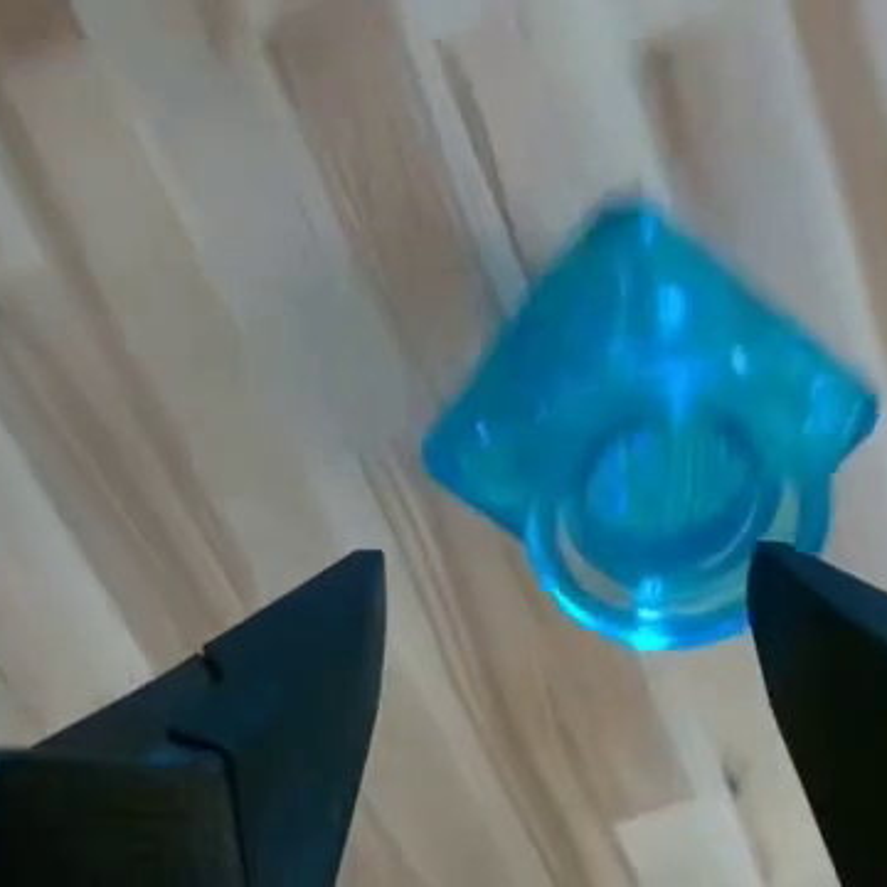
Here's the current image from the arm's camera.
In the image from the wrist camera, what shift lines the gripper up on the blue vase near (x=654, y=427)? Answer: 16 millimeters right / 10 millimeters up
would 15 millimeters of forward travel leave the gripper short of the blue vase near (x=654, y=427) Answer: yes
